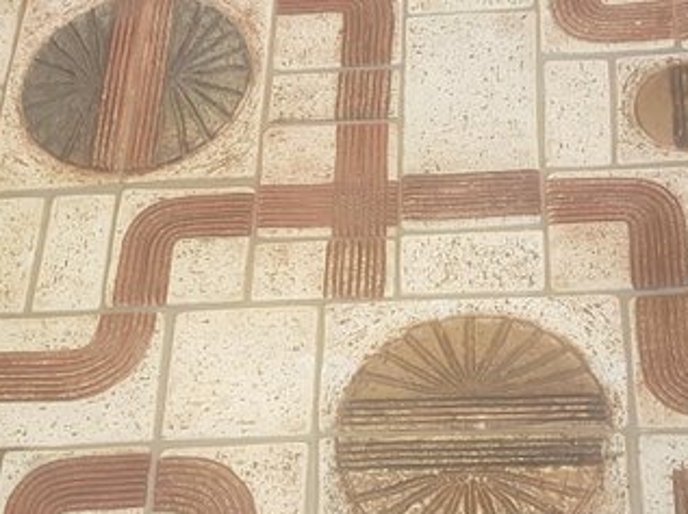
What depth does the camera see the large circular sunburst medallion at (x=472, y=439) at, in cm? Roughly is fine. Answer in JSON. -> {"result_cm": 86}
